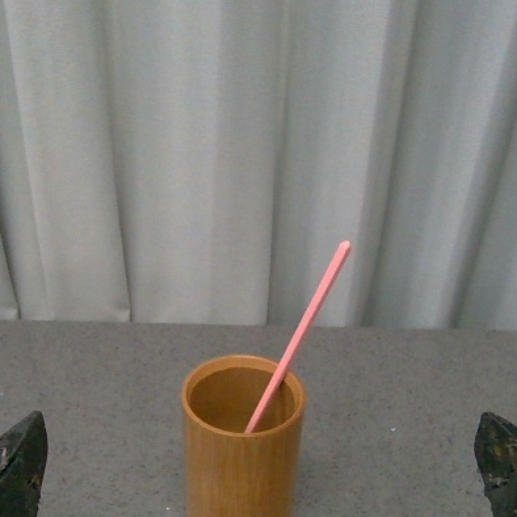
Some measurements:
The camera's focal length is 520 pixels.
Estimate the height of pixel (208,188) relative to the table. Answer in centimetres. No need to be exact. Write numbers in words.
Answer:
Seventeen centimetres
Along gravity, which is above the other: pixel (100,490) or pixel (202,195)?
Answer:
Pixel (202,195)
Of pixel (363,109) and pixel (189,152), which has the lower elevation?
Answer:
Pixel (189,152)
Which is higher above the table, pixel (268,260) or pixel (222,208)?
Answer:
Pixel (222,208)
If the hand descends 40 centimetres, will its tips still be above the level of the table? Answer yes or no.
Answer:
No
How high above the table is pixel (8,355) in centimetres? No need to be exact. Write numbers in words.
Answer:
Zero centimetres
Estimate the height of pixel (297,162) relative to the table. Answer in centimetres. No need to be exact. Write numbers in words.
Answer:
Nineteen centimetres
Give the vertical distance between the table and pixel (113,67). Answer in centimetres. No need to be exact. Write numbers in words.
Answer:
Twenty-nine centimetres
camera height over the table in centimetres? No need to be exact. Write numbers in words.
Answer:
Thirty-five centimetres
